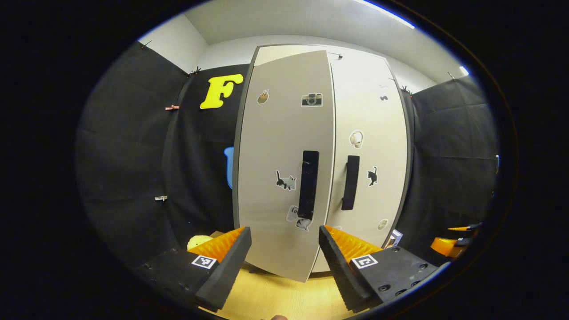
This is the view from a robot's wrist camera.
Find the real distance, not the image one, between the surface at 212,220 and the surface at 211,255. Answer: They're about 887 mm apart.
Is the surface at 211,255 less than 51 mm away from where the picture was taken? Answer: No.
camera distance: the surface at 212,220 less than the surface at 216,252? Answer: No.
